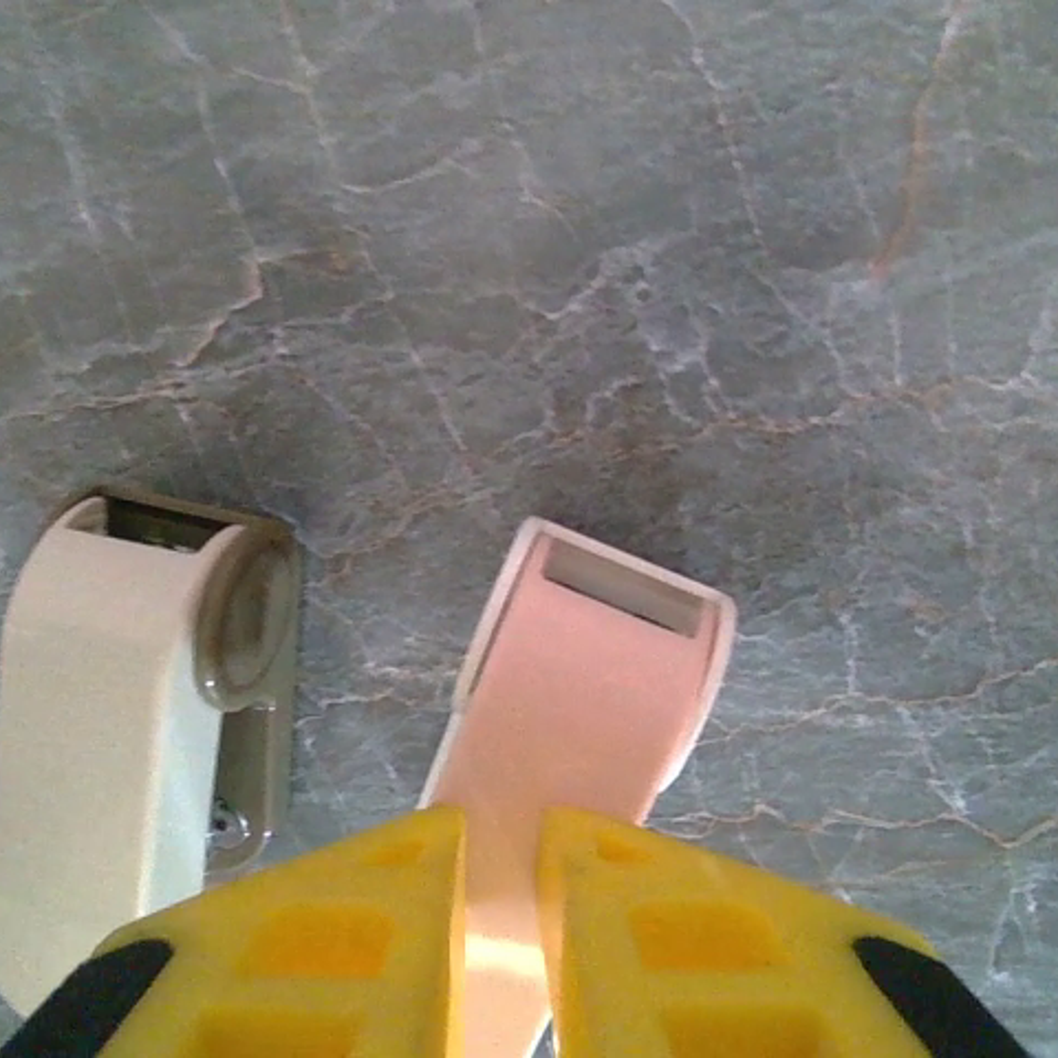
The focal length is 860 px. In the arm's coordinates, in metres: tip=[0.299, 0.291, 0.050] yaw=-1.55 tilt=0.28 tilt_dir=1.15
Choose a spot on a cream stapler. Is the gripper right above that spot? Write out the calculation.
Cream stapler: at (91, 772)
Spot straight below the gripper: (512, 845)
Offset right in the picture ≈ -0.051 m
Offset up in the picture ≈ 0.003 m
Picture right, in the arm's axes = (cos(yaw), sin(yaw)) = (cos(-1.55), sin(-1.55)) = (0.021, -1.000)
Picture up, in the arm's axes = (-sin(yaw), cos(yaw)) = (1.000, 0.021)
Move = offset right × picture right + offset up × picture up = -0.051 × (0.021, -1.000) + 0.003 × (1.000, 0.021) = (0.002, 0.051) m
New position = tip + move = (0.299, 0.291) + (0.002, 0.051) = (0.301, 0.342) m
Distance to move = √(0.002² + 0.051²) = 0.051 m
Lined up (within 0.02 m)? 0.051 ≥ 0.02, so no
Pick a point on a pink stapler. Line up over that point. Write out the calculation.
Pink stapler: at (594, 675)
Spot straight below the gripper: (512, 845)
Offset right in the picture ≈ 0.007 m
Offset up in the picture ≈ 0.019 m
Picture right, in the arm's axes = (cos(yaw), sin(yaw)) = (cos(-1.55), sin(-1.55)) = (0.021, -1.000)
Picture up, in the arm's axes = (-sin(yaw), cos(yaw)) = (1.000, 0.021)
Move = offset right × picture right + offset up × picture up = 0.007 × (0.021, -1.000) + 0.019 × (1.000, 0.021) = (0.019, -0.007) m
New position = tip + move = (0.299, 0.291) + (0.019, -0.007) = (0.318, 0.284) m
Distance to move = √(0.019² + (-0.007)²) = 0.02025 m
Lined up before moving (within 0.02 m)? 0.02025 ≥ 0.02, so no
